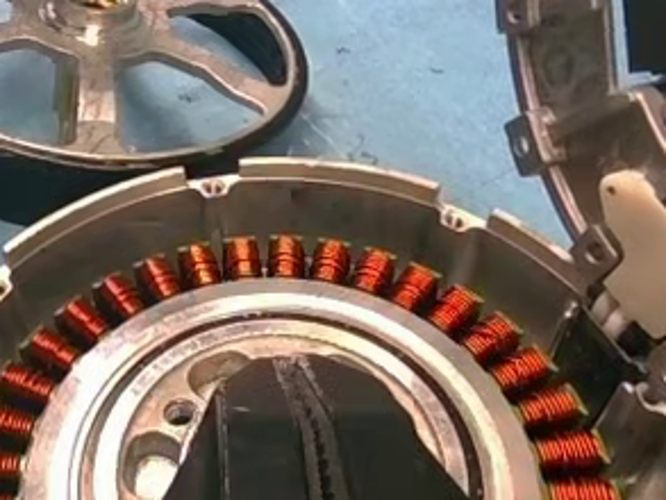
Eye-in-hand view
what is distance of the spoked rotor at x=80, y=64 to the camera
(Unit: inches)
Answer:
6.2 in.
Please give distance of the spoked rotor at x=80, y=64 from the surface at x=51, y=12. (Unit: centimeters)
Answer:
Looks like 1.6 cm.
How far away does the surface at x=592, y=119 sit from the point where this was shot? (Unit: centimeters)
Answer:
It's 11.7 cm away.
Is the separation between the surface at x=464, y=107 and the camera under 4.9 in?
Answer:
no
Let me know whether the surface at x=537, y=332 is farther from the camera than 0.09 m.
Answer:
yes
